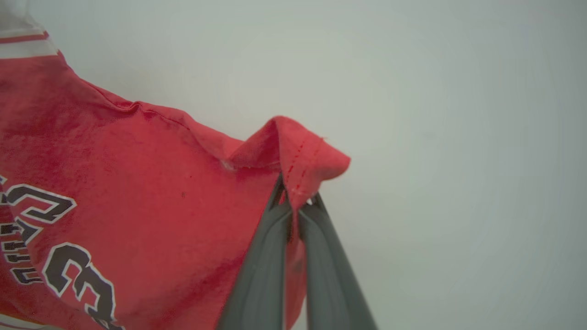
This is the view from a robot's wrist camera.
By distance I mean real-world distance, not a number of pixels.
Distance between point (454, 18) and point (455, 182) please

Roughly 16.7 cm

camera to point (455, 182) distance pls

Roughly 23.8 cm

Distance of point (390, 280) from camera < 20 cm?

No

